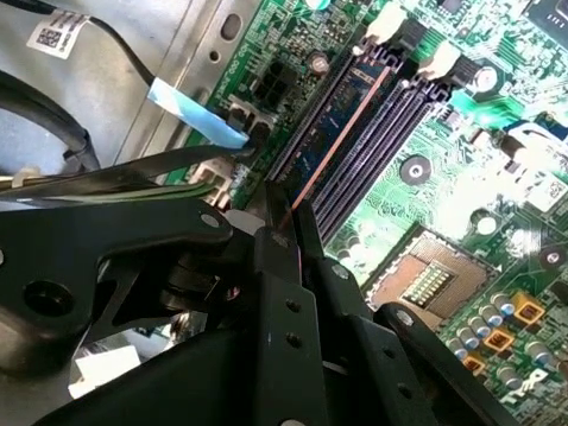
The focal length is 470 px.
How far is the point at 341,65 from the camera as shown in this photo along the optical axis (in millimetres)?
159

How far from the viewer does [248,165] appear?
17.1 cm

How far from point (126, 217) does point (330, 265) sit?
6.1cm

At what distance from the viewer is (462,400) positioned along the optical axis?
0.311 ft

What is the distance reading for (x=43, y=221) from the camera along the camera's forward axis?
7.9cm

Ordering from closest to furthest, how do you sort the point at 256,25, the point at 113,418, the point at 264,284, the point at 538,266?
the point at 113,418, the point at 264,284, the point at 256,25, the point at 538,266

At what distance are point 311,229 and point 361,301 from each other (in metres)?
0.031

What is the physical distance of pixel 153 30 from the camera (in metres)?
0.170

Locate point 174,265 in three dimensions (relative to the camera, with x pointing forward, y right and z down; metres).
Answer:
(0.103, -0.024, 0.012)

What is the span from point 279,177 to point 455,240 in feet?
0.261

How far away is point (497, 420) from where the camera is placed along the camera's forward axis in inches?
3.55

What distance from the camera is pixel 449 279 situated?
0.668ft

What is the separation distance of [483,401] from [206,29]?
0.473 feet

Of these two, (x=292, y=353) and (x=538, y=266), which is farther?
(x=538, y=266)

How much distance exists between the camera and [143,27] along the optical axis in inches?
6.66

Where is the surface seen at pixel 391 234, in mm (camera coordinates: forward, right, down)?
(194, 44, 9)

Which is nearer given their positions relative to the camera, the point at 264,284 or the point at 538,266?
the point at 264,284

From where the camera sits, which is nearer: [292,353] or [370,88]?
[292,353]

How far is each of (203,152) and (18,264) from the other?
7.3cm

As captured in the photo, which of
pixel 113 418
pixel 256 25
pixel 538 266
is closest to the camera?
pixel 113 418

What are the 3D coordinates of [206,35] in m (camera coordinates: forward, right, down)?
(0.168, -0.028, -0.064)

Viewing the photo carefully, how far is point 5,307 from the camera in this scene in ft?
0.196

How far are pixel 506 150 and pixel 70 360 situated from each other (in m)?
0.163
